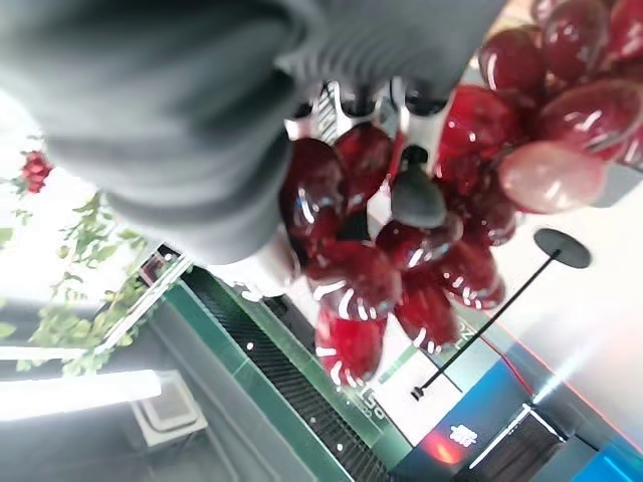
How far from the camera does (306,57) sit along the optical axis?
62 mm

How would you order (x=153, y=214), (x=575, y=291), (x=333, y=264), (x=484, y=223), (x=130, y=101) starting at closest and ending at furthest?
1. (x=130, y=101)
2. (x=153, y=214)
3. (x=333, y=264)
4. (x=484, y=223)
5. (x=575, y=291)

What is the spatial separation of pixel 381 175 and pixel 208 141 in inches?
3.41

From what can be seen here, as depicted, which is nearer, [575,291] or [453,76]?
[453,76]

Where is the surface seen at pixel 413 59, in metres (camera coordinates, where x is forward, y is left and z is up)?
(0.073, -0.024, 0.045)

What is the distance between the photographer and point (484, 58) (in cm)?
17.6

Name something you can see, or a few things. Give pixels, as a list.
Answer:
- red grapes [403,231]

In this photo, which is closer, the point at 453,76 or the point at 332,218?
the point at 453,76

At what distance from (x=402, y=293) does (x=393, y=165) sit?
0.183ft

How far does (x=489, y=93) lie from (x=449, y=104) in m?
0.066

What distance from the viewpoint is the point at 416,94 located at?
9.7 centimetres

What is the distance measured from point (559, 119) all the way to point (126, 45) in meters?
0.161

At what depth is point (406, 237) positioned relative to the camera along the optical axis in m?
0.120

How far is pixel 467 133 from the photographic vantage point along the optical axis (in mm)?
153

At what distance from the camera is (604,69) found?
5.52 inches

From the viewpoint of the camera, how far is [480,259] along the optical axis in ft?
0.452

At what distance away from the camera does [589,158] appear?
12.9 centimetres

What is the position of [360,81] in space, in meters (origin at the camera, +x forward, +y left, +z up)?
(0.075, -0.012, 0.040)
